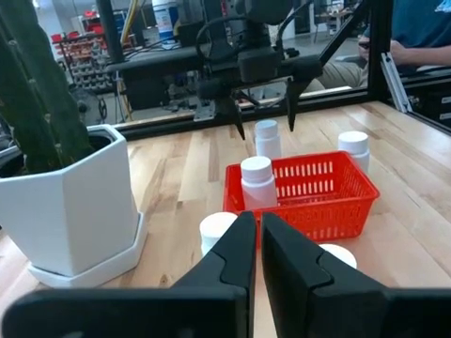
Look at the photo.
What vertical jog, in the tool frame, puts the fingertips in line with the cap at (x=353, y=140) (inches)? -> The up/down move of the end effector in its own frame that lines it up with the cap at (x=353, y=140) is 1.5 in down.
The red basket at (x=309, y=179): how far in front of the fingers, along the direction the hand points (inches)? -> Approx. 11.1 in.
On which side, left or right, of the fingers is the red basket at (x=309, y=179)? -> Right!
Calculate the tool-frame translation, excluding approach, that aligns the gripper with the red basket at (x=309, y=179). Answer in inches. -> Move the gripper 3.7 in to the right and 3.6 in down.
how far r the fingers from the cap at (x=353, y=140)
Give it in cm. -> I'd put it at 32.2 cm.
